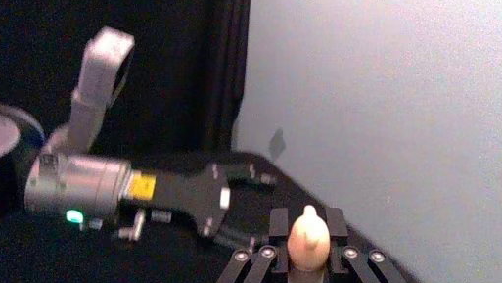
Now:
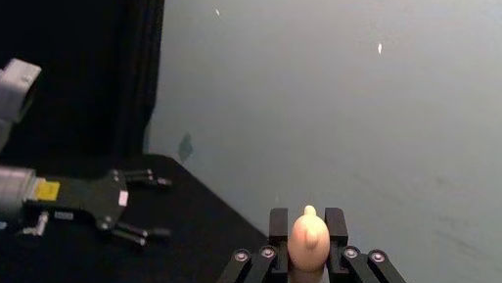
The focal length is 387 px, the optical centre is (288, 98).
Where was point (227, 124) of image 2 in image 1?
[325, 118]
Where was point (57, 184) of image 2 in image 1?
[153, 179]
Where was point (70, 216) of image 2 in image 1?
[168, 218]
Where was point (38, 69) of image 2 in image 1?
[131, 39]
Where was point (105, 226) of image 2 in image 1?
[206, 231]
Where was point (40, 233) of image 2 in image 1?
[137, 236]
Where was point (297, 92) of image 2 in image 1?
[414, 76]
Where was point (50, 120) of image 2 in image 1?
[143, 116]
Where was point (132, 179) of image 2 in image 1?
[234, 177]
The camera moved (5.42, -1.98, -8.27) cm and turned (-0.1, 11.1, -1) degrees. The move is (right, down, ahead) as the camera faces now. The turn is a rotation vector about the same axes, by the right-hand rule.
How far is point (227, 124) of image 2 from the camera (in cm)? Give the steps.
In image 1: (325, 118)
Lens distortion: small
Corrected for the turn = (325, 118) rotated by (0.1, -11.1, 1) degrees = (249, 117)
Parallax in x = 249 - 227 = 22 px
Pixels from centre = 249 - 288 = -39 px
Depth = (focal length * move right - pixels from centre * move ahead) / parallax = (387 * 5.42 - (-39) * (-8.27)) / 22 = (2097.54 - 322.53) / 22 = 1775.01 / 22 = 80.7 cm
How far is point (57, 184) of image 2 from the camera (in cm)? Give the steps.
In image 1: (153, 179)
Lens distortion: small
Corrected for the turn = (153, 179) rotated by (0.1, -11.1, 1) degrees = (60, 183)
Parallax in x = 60 - 57 = 3 px, too small to triangulate
Depth ≈ 42.1 cm
